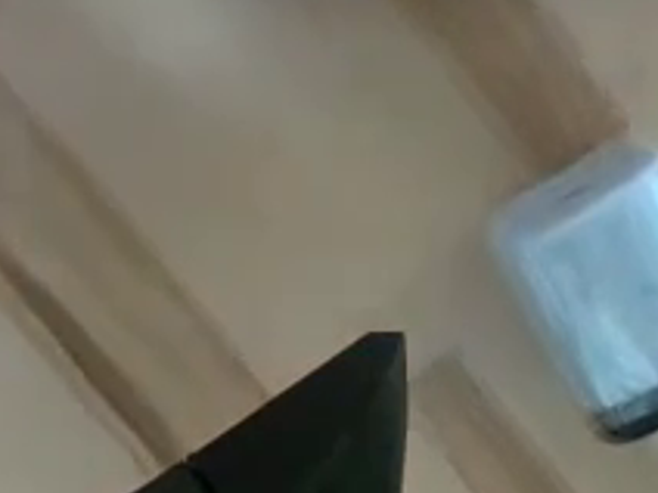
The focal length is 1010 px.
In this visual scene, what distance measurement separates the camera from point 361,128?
0.540 feet

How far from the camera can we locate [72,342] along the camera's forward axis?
0.584 feet

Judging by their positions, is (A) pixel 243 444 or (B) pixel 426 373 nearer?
(A) pixel 243 444

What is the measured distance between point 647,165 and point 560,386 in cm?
4.9

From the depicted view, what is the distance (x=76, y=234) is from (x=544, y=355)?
80 mm

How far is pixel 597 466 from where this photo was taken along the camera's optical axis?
177 mm

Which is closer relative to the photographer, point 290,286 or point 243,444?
point 243,444

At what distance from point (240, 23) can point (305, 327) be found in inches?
2.00

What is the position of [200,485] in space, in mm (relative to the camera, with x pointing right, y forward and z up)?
(-9, 75, -17)

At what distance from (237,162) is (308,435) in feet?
0.30

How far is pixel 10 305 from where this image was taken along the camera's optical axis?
17.7 centimetres

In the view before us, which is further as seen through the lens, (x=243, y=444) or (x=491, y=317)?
(x=491, y=317)

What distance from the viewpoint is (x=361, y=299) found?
0.17 metres

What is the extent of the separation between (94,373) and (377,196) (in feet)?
0.18

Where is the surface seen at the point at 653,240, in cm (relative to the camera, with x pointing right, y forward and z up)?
(4.7, 14.1, 0.1)

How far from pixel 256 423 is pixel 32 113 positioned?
0.322 feet

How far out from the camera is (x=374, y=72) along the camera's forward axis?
0.531 feet

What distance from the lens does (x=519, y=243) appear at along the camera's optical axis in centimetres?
15.1

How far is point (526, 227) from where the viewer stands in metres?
0.15

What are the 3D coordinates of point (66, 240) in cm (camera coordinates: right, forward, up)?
(-4.1, 17.3, 0.1)

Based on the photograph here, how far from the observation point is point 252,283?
17.3 cm
